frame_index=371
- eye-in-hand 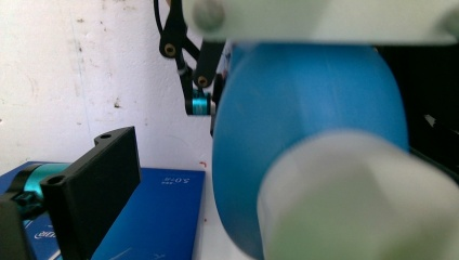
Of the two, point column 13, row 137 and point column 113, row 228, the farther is point column 13, row 137.
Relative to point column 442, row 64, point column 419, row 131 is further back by 5.6 cm.
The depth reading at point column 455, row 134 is 33.7 cm.
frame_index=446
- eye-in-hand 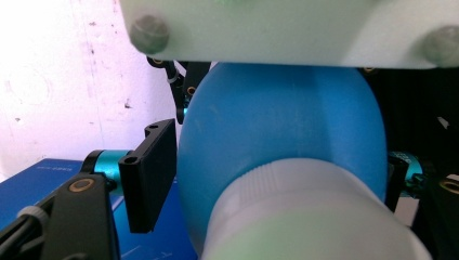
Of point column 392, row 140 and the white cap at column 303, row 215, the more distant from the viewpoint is point column 392, row 140.
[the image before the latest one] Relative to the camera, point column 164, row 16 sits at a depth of 26.5 cm.
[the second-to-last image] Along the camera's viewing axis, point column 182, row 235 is 21.3 cm out.
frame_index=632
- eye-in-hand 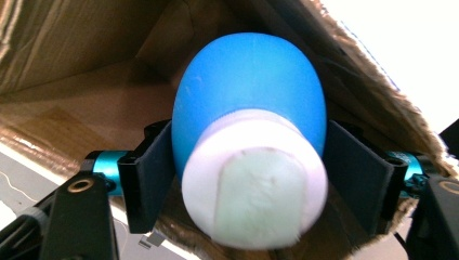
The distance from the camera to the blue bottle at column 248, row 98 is 7.0 cm.
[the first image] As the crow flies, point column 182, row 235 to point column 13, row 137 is 27.0 cm.
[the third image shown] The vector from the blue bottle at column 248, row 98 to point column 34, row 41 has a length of 7.8 cm.
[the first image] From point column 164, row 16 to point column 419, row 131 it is 39.3 cm.
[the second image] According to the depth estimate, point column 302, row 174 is 6.3 cm from the camera.
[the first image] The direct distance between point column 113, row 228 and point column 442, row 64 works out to 42.3 cm.
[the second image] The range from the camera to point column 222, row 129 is 7.4 cm.
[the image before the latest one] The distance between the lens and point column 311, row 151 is 7.0 cm.
